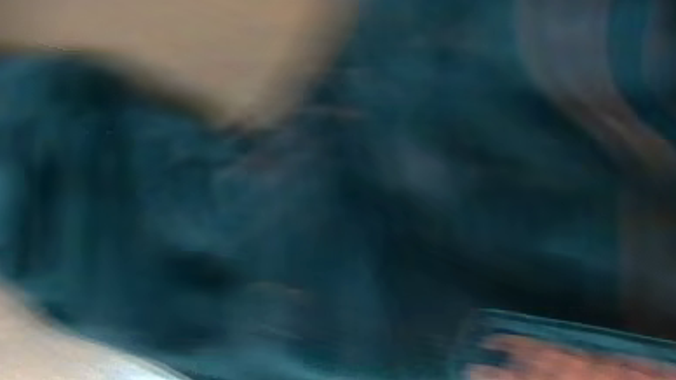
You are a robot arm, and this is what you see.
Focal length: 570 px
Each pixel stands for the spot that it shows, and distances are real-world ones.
need distance pixel (x=23, y=318) to pixel (x=645, y=363)
Reply in plain English.
Answer: It comes to 234 millimetres.
quick q: pixel (x=344, y=89) under 500 millimetres from the cam?
Answer: yep
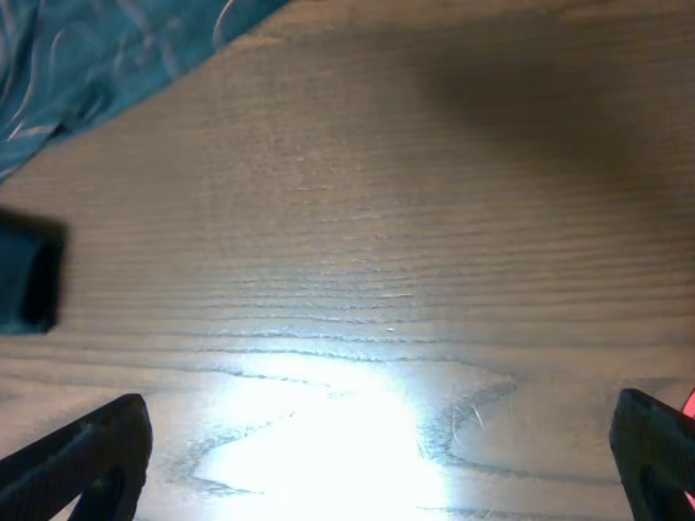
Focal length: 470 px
need distance pixel (x=529, y=25) to pixel (x=280, y=356)
Reply in plain English.
Answer: It comes to 210 millimetres.
quick q: pixel (x=546, y=122) under 500 millimetres from the cam?
Answer: yep
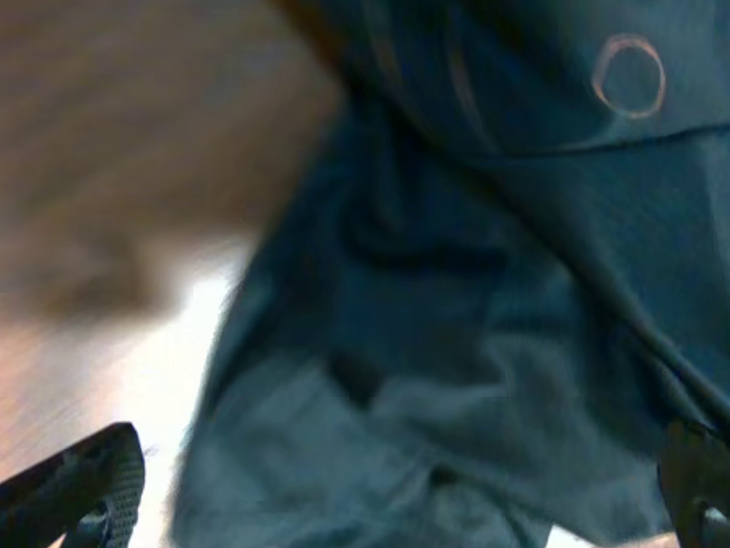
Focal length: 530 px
need distance pixel (x=290, y=532) to pixel (x=200, y=431)
Reply in plain English.
Answer: It comes to 42 millimetres.
quick q: pixel (x=683, y=434) under 210 millimetres from the cam?
Answer: yep
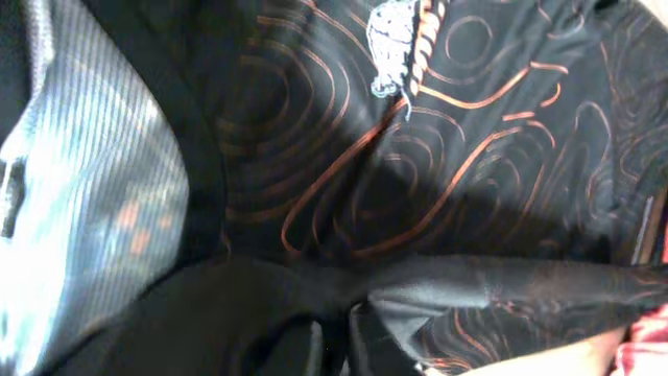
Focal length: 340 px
need distance pixel (x=310, y=102) to pixel (x=20, y=233)
Reply in plain English.
Answer: It comes to 134 millimetres.
quick q: pixel (x=20, y=233) under 200 millimetres from the cam?
Answer: yep
